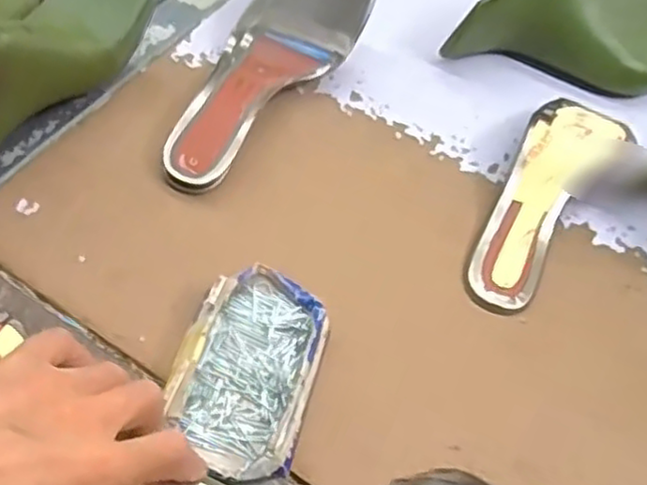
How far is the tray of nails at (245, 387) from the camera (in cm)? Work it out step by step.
Endpoints: (270, 269), (212, 475)
True size ≈ 12.9 cm
Apparent size = sqrt((270 - 212)^2 + (475 - 269)^2) = 214 px
Focal length ≈ 690 px
Distance = focal length * true size / apparent size = 690 * 12.9 / 214 = 41.6 cm
